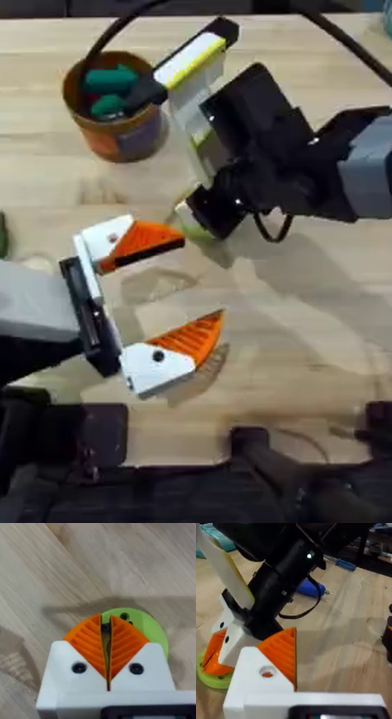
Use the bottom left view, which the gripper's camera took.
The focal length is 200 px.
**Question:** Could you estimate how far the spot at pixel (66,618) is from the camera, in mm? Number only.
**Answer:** 224

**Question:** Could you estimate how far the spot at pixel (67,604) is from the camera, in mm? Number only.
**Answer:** 223

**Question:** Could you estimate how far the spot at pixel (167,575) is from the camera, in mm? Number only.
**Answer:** 212

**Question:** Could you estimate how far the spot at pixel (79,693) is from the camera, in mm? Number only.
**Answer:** 116

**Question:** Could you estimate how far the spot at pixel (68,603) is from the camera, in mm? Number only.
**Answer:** 223

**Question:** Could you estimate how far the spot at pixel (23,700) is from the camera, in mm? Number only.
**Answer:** 234

